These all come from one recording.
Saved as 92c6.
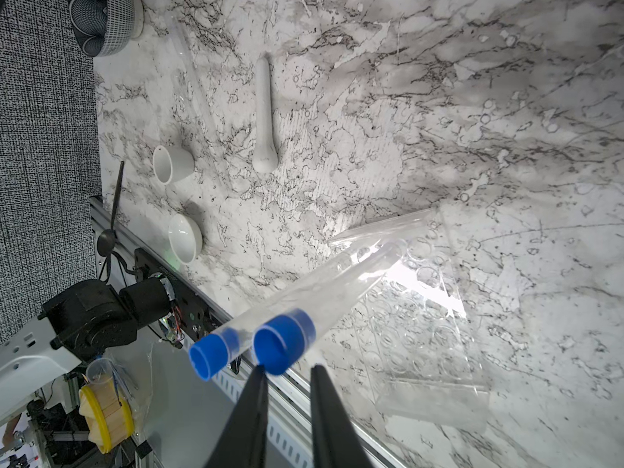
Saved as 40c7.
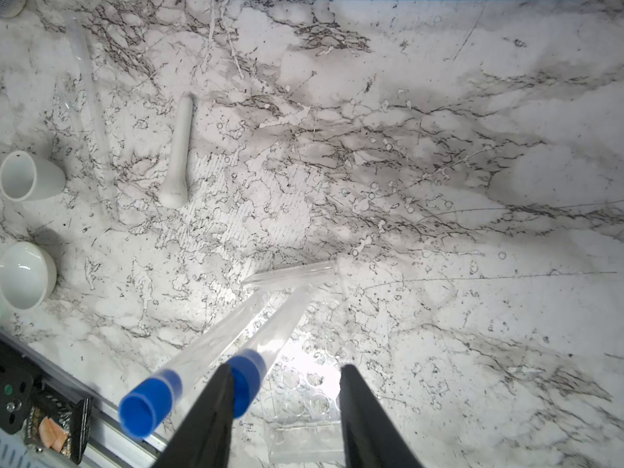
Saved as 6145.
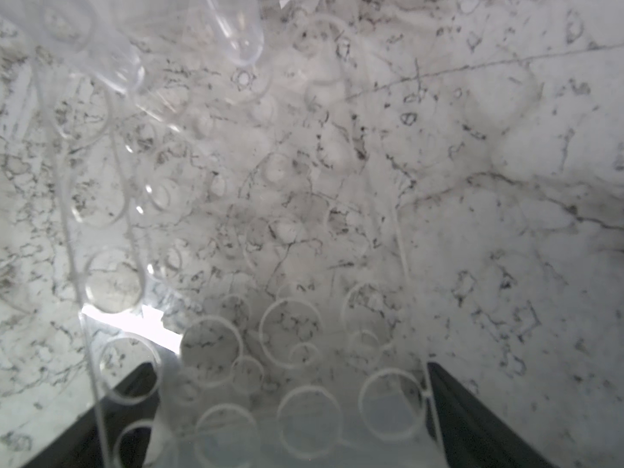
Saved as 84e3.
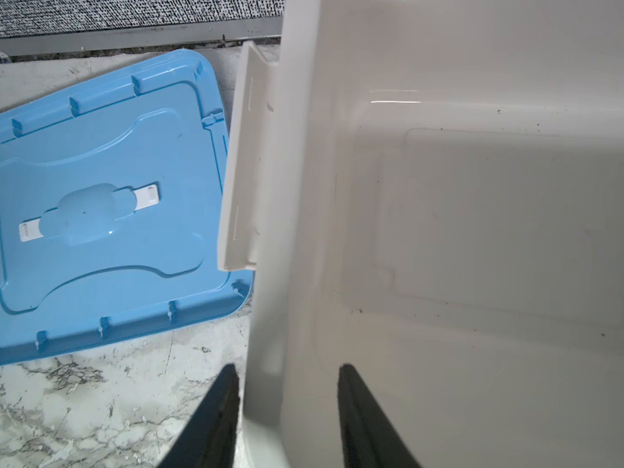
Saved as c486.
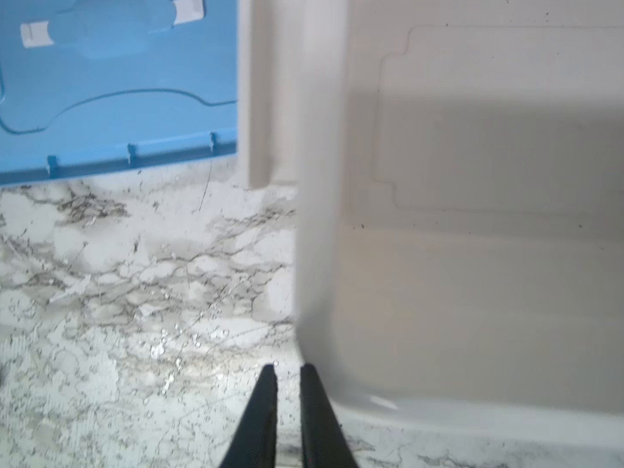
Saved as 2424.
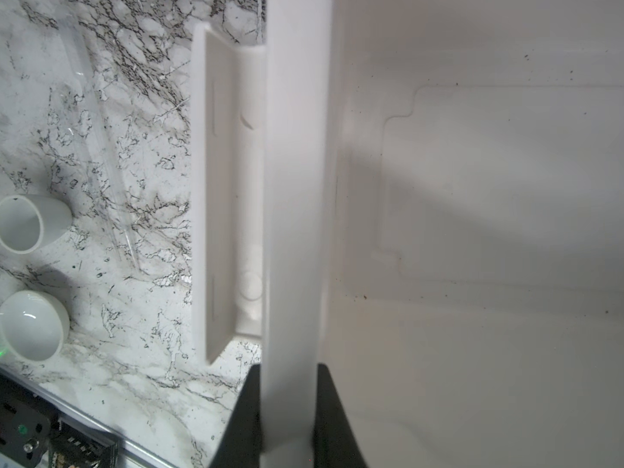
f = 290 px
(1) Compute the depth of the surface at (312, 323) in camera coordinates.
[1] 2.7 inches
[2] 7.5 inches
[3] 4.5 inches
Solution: 1
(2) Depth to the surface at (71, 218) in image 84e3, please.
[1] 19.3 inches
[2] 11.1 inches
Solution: 2
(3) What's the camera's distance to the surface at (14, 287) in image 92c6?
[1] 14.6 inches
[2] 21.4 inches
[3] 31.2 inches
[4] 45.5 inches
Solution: 2
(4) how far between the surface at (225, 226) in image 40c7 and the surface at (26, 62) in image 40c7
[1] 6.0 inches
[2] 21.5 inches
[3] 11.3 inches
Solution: 3
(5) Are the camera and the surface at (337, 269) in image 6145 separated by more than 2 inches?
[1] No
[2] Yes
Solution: 2
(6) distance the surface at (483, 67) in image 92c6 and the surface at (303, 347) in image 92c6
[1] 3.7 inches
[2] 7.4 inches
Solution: 2
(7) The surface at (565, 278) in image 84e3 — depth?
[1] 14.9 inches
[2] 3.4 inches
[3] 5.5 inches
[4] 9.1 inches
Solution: 4
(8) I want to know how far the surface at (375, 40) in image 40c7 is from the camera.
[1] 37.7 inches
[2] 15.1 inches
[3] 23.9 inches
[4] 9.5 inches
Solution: 4
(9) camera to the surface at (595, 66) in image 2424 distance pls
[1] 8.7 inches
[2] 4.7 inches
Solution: 1
